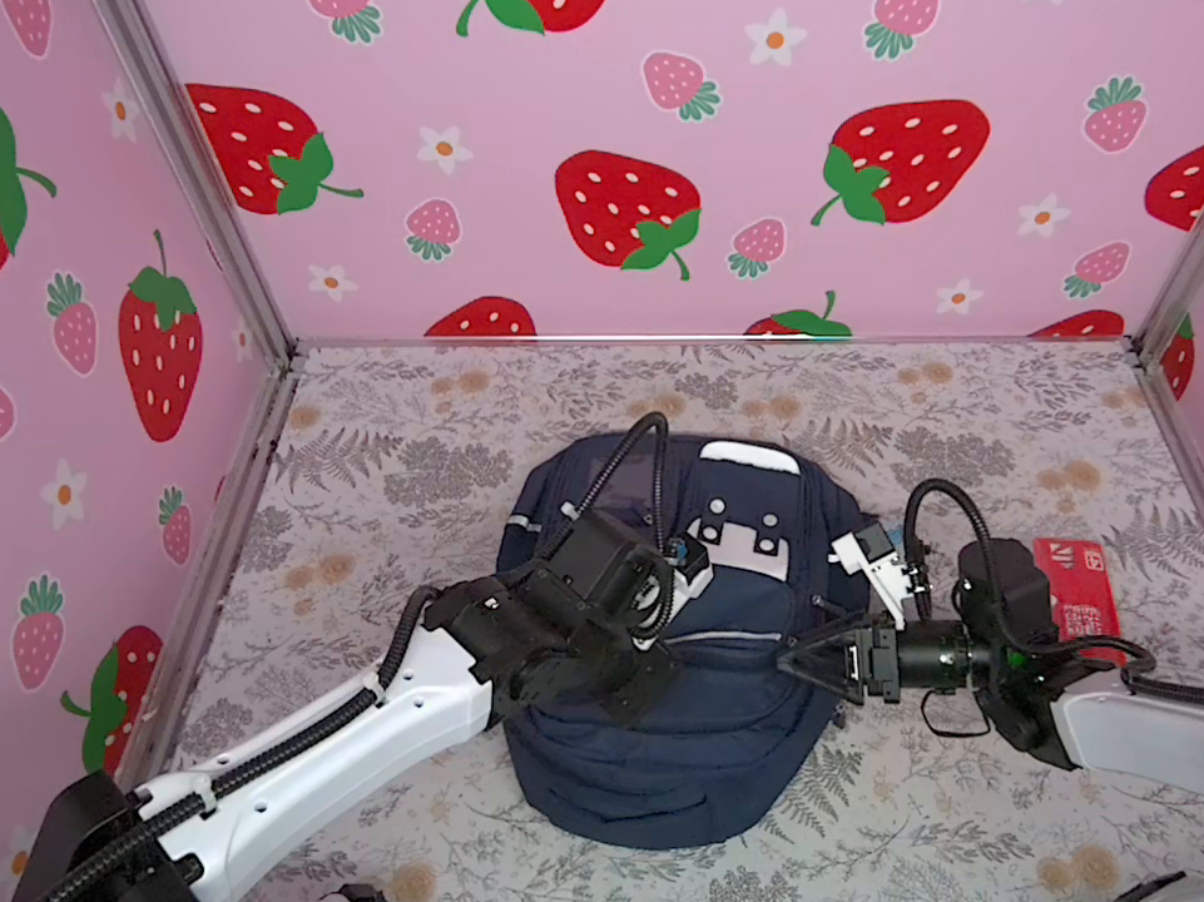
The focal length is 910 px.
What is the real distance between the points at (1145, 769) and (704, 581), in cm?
33.4
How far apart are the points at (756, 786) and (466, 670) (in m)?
0.385
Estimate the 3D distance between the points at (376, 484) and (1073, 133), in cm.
91.5
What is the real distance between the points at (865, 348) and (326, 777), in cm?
94.4
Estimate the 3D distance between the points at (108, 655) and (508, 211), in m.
0.651
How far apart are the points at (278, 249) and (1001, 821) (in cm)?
103.6
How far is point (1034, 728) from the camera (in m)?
0.678
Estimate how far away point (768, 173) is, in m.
1.091
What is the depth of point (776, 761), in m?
0.813
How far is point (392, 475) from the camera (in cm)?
110.9
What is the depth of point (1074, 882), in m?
0.815
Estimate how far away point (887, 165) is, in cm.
108.0
